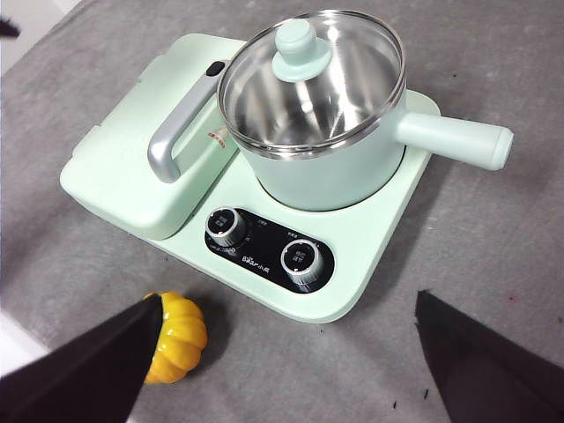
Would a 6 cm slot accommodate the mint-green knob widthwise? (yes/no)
yes
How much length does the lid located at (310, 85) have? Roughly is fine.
16 cm
